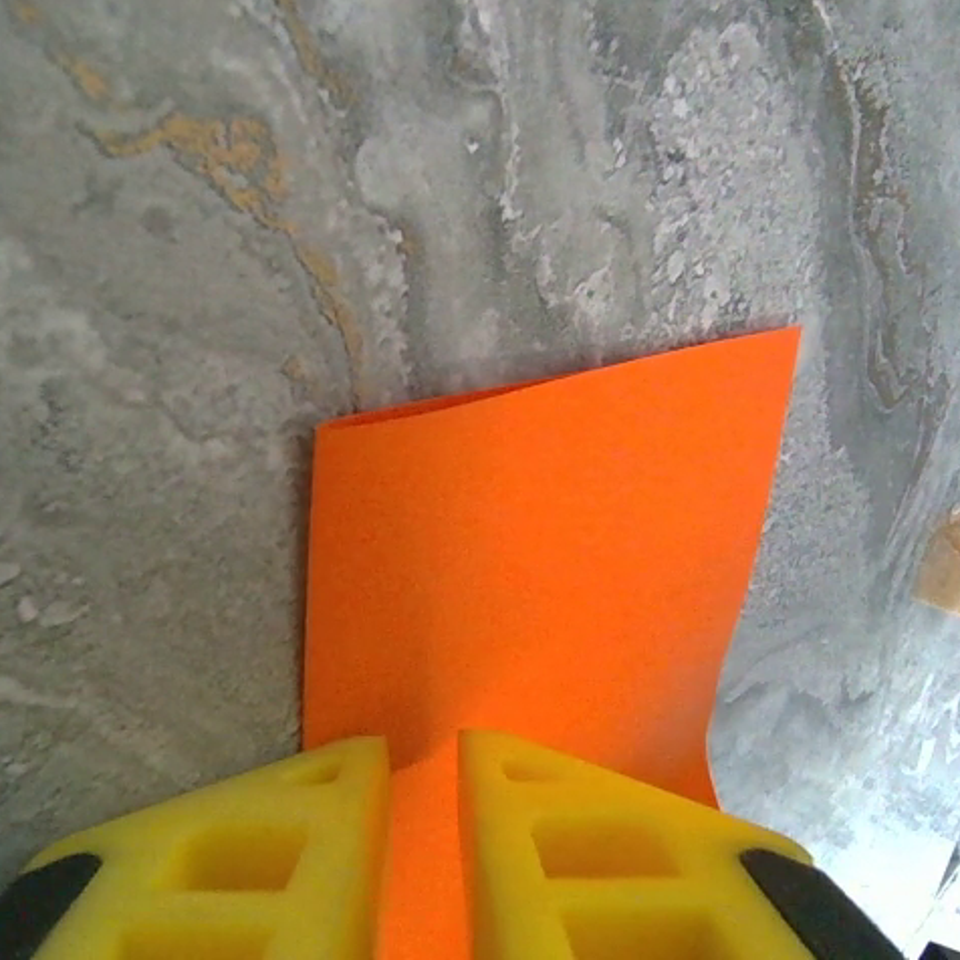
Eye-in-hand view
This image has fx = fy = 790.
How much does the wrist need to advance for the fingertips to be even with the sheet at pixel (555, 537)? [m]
The remaining forward travel before the fingers are even with the sheet at pixel (555, 537) is 0.019 m.

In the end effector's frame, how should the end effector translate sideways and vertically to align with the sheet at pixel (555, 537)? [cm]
To line the gripper up with the sheet at pixel (555, 537) in its own frame, it should move 1.8 cm right and 2.1 cm up.

